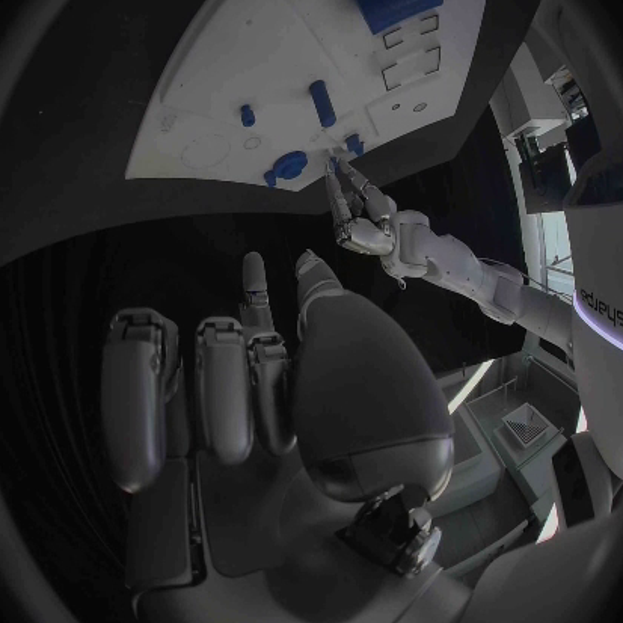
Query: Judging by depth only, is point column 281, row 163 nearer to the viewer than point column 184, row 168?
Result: no
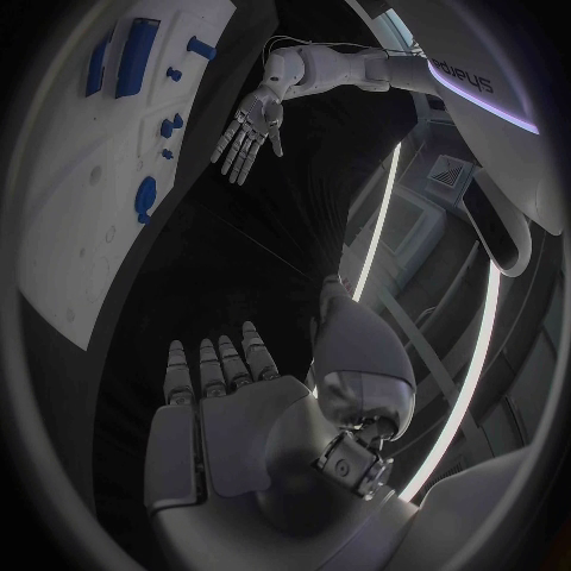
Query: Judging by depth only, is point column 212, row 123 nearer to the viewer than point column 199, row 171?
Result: yes
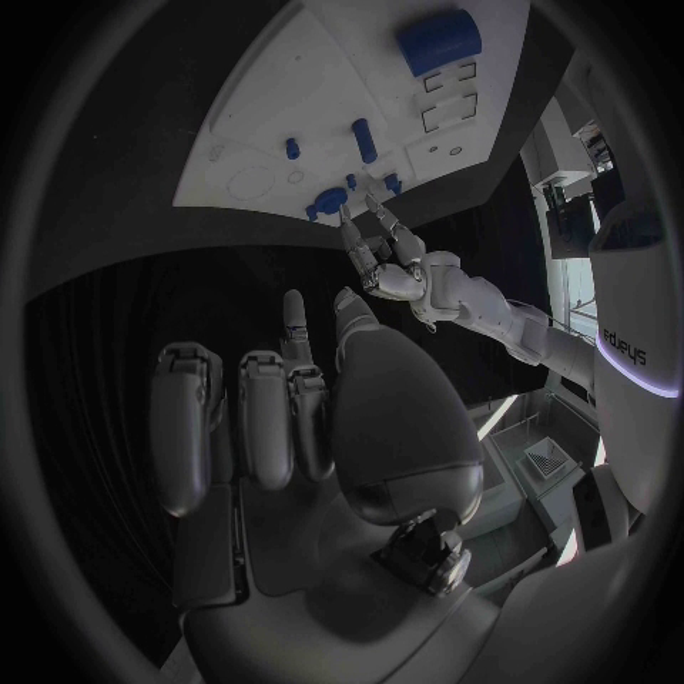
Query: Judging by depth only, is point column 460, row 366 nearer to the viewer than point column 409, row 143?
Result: no
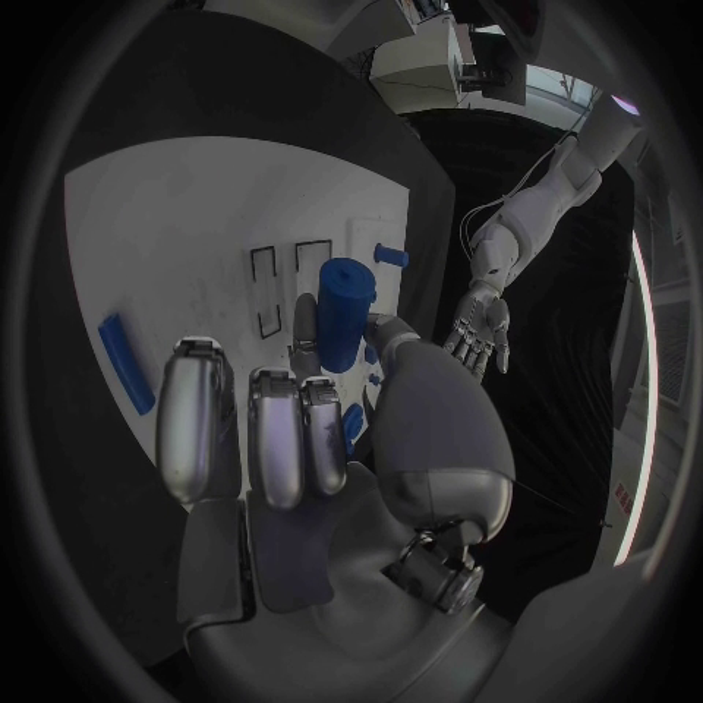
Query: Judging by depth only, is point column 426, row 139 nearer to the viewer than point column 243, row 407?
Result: no
